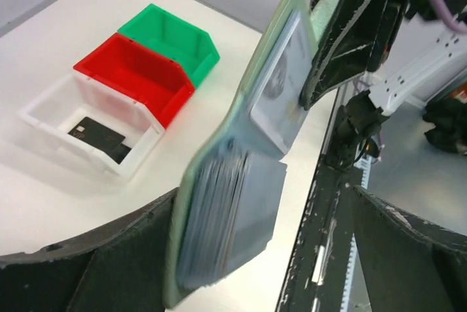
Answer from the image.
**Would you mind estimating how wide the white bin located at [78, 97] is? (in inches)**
5.1 in.

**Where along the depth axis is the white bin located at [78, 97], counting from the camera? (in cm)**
52.7 cm.

